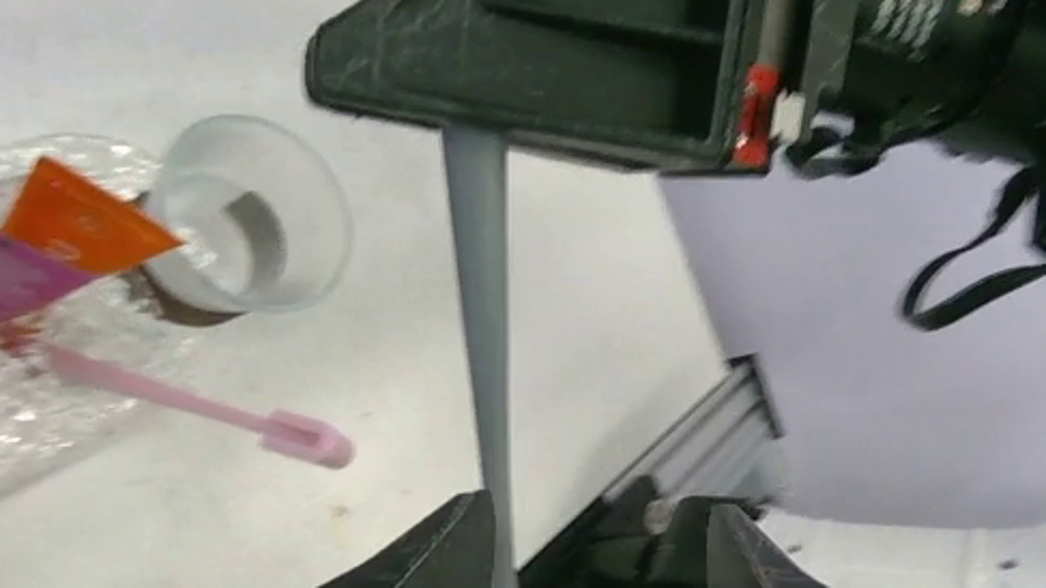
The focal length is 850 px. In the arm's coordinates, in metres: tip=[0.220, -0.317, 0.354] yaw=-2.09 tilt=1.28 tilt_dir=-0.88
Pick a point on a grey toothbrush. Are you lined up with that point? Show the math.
Grey toothbrush: pixel (473, 155)
Spot straight below the gripper: (28, 567)
Offset right in the picture ≈ -0.011 m (measured parallel to the ground, though from here the point appears right of the landing spot)
Offset up in the picture ≈ 0.076 m
Picture right, in the arm's axes = (cos(yaw), sin(yaw)) = (cos(-2.09), sin(-2.09)) = (-0.496, -0.868)
Picture up, in the arm's axes = (-sin(yaw), cos(yaw)) = (0.868, -0.496)
Move = offset right × picture right + offset up × picture up = -0.011 × (-0.496, -0.868) + 0.076 × (0.868, -0.496) = (0.071, -0.028) m
Goal = tip + move = (0.220, -0.317) + (0.071, -0.028) = (0.291, -0.345) m
Length of the move = √(0.071² + (-0.028)²) = 0.076 m
Lined up (within 0.02 m)? 0.076 ≥ 0.02, so no
